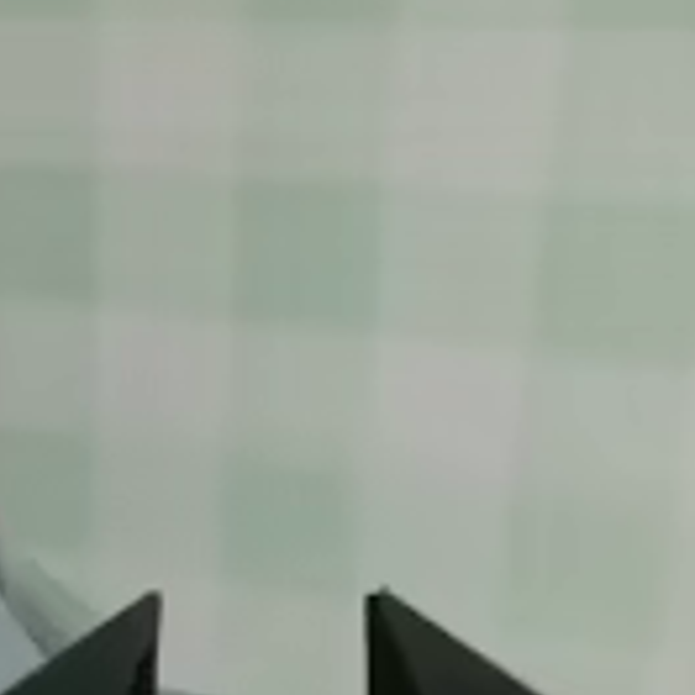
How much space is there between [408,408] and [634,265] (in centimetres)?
6.8

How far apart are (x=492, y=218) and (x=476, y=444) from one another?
2.36 inches

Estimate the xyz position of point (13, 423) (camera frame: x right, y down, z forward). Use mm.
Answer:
(-100, 23, 356)

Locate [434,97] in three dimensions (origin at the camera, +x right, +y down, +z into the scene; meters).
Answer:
(0.021, -0.061, 0.300)

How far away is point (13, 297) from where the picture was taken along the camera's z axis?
34.4 cm

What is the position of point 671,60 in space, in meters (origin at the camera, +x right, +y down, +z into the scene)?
(0.073, -0.065, 0.284)

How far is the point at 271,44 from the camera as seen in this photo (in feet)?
1.004

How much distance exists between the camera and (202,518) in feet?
1.140

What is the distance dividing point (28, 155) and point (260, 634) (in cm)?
15.3

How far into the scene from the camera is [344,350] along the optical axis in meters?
0.323

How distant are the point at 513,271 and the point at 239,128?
79 millimetres

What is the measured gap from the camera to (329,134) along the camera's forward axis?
30.9 centimetres

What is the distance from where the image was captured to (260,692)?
1.174ft

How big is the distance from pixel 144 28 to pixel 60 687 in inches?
8.16

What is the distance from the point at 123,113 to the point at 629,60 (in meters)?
0.129

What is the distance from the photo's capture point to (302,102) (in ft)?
1.011

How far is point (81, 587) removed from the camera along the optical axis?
1.194ft

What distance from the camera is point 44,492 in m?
0.359
